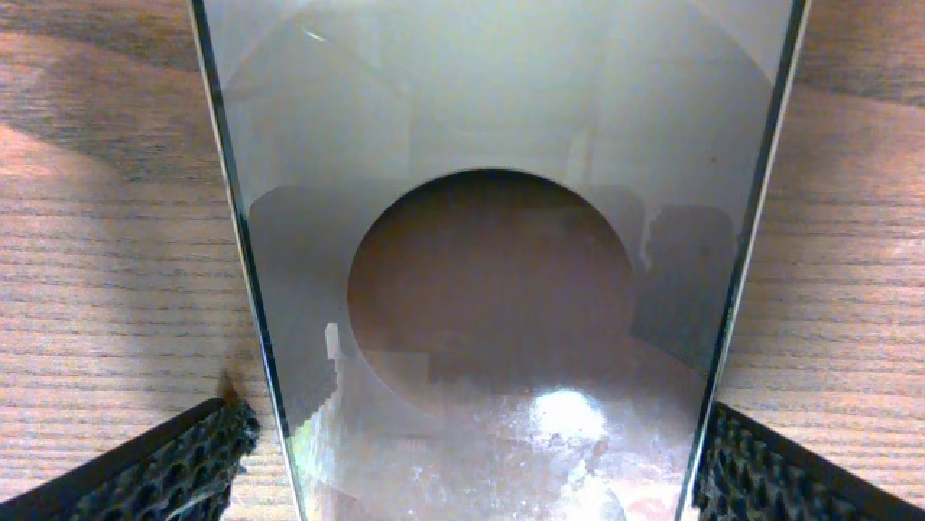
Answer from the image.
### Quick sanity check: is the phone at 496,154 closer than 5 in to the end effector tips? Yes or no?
yes

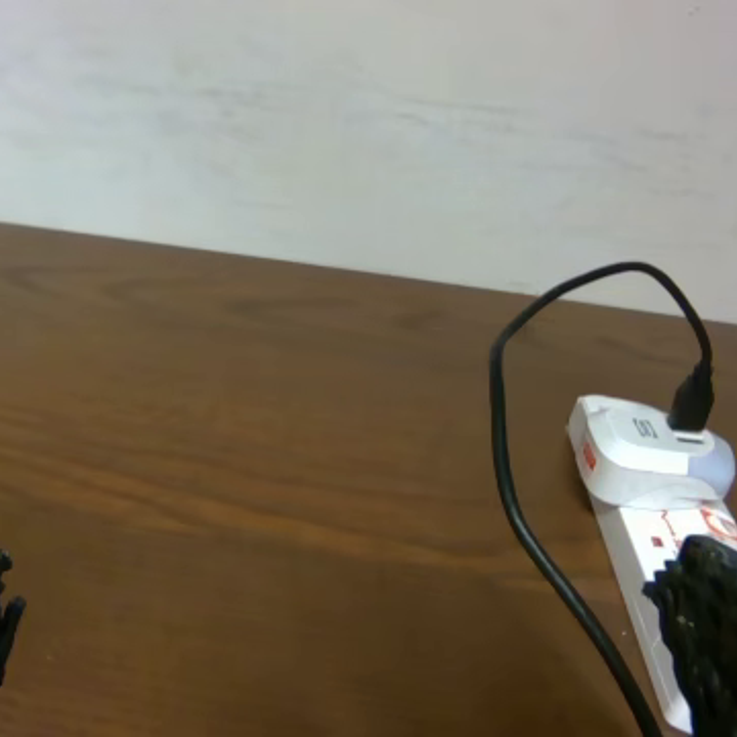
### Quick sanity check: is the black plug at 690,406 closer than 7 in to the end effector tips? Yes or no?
no

